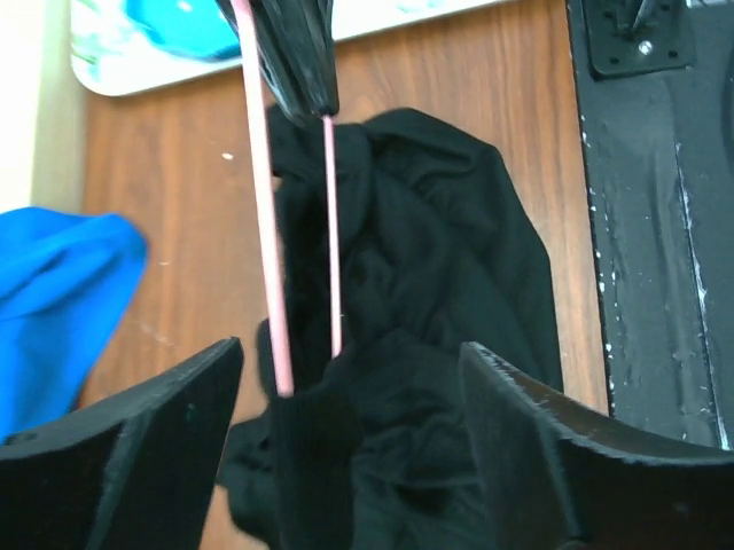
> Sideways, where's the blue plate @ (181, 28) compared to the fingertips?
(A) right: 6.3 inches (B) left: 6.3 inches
B
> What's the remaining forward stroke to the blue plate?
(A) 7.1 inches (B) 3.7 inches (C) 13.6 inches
C
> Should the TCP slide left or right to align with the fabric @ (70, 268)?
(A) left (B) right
A
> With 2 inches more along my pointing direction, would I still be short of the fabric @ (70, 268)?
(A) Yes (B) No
A
